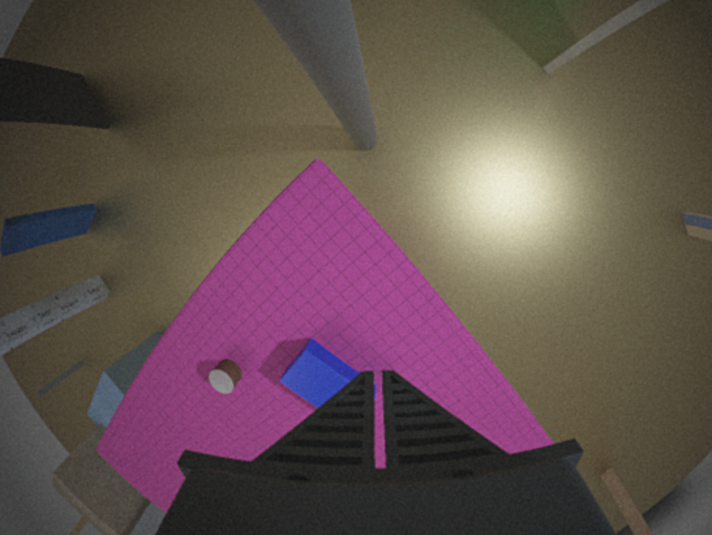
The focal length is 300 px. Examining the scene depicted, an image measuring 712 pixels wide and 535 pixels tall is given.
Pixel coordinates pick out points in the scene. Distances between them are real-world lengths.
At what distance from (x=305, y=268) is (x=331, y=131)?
1001 mm

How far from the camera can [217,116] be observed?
1.111m

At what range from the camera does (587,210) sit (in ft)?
3.403

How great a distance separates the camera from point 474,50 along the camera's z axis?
0.945 metres

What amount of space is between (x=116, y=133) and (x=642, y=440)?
3.998 m

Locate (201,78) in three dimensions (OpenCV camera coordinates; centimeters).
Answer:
(-70.6, -85.5, 107.3)

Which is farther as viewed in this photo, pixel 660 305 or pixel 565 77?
pixel 660 305

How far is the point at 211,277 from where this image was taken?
248mm

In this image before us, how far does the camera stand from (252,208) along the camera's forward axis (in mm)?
1189

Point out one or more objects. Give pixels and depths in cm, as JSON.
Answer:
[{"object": "block", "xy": [317, 373], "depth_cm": 23.4}, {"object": "cylinder", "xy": [226, 376], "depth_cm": 24.8}]

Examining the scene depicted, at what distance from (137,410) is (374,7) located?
4.808ft

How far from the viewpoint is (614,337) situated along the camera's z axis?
114.6 cm

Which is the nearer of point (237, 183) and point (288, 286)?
point (288, 286)

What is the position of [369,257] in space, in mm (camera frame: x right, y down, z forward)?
(10, -7, 231)

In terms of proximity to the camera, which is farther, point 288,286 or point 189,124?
point 189,124

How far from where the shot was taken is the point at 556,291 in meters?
1.135

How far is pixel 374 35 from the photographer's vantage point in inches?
38.41

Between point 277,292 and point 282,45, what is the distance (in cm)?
125.1
